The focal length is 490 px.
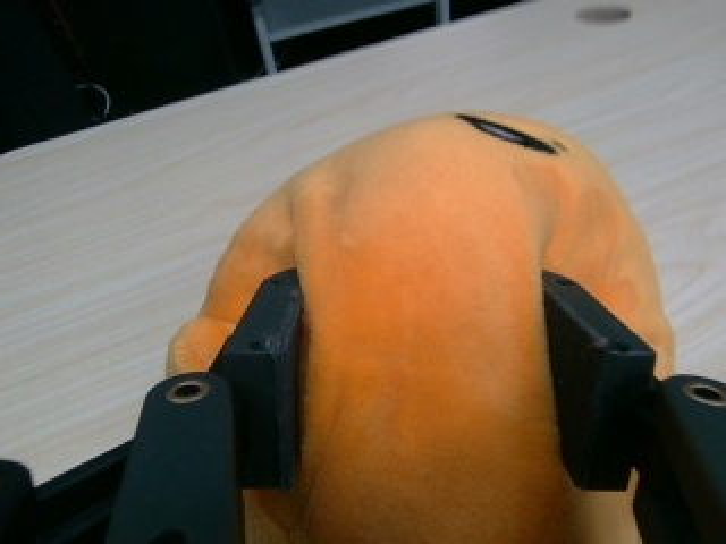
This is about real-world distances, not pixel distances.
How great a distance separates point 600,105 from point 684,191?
106 millimetres

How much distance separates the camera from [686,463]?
5.7 cm

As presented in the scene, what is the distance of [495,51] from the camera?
42.4 cm

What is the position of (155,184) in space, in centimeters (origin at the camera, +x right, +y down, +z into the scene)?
(-14.1, -6.0, 33.8)

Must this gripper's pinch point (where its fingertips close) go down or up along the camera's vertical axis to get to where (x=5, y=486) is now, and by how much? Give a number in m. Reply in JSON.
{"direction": "down", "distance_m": 0.016}

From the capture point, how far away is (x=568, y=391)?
7.9cm

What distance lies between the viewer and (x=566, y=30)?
440 millimetres

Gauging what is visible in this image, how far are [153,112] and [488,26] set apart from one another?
1.060 ft

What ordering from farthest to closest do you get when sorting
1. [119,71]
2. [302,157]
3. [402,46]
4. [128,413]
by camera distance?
[119,71] > [402,46] > [302,157] > [128,413]

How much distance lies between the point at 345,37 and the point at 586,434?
220.6 centimetres

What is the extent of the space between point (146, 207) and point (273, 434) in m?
0.281

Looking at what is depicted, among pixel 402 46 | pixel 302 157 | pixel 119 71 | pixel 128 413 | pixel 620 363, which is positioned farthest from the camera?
pixel 119 71

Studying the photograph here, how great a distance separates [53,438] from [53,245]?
5.72 inches

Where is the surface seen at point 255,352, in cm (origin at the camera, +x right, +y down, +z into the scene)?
(-1.6, 1.2, 7.1)

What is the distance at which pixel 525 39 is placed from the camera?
0.435 metres

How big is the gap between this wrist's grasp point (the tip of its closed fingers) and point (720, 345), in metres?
0.148

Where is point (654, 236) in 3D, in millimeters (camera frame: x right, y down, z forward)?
(141, -17, 233)

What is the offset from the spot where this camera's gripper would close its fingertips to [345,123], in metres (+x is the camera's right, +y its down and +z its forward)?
(-0.024, -0.117, 0.250)

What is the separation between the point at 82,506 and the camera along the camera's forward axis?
2.57 inches

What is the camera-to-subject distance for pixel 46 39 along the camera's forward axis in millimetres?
1254

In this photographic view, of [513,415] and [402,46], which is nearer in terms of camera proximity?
[513,415]

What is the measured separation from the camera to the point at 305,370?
87mm

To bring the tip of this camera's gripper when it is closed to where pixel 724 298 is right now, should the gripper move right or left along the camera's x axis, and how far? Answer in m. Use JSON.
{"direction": "right", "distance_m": 0.140}

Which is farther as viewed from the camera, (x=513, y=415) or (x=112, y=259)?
(x=112, y=259)

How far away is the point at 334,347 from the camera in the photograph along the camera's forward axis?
0.086m

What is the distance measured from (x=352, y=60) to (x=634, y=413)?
44.3 centimetres

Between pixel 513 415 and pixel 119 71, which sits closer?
pixel 513 415
